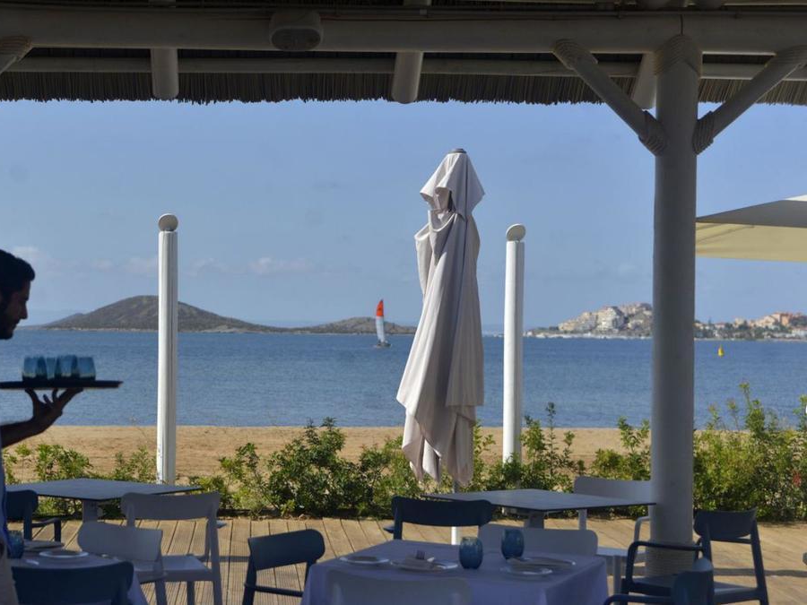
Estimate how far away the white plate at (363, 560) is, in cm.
428.5
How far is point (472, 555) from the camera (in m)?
4.15
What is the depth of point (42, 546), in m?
4.40
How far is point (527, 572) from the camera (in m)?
4.12
